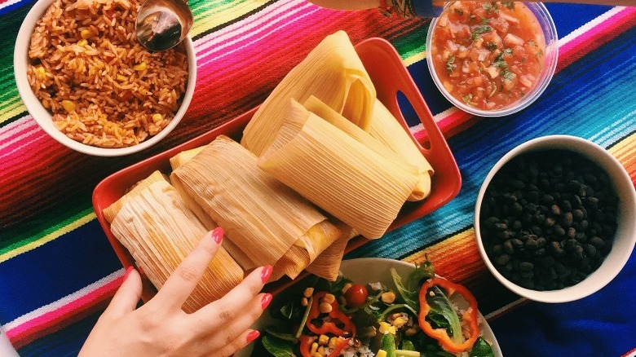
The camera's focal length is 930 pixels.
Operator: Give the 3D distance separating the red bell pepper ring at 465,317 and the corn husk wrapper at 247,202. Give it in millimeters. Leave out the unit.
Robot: 245
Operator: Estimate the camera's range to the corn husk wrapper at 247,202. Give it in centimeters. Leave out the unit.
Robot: 78.3
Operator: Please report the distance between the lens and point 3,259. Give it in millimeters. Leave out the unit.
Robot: 886
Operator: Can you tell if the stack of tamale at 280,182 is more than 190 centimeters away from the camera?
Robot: no
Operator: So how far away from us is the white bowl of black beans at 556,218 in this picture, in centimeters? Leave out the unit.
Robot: 86.2
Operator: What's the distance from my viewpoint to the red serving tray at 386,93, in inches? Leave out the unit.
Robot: 34.1
